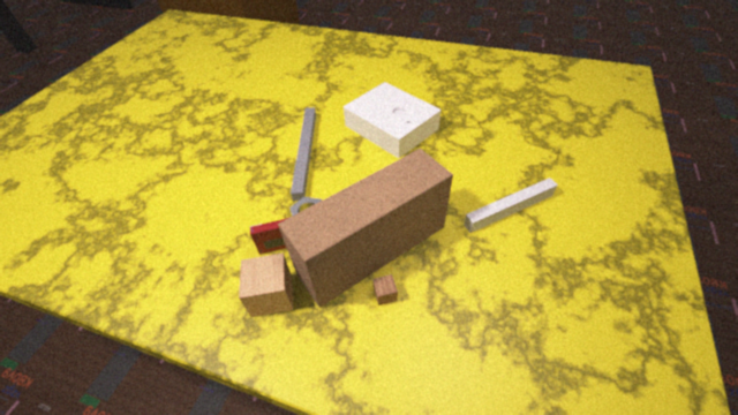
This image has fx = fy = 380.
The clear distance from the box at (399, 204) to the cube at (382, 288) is 1.5 cm.
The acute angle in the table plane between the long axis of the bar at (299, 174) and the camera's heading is 3 deg.
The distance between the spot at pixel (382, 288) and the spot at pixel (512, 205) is 18.5 cm.
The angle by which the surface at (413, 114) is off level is 0 deg.
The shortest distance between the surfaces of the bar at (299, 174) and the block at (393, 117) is 4.7 cm.
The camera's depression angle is 49 deg.
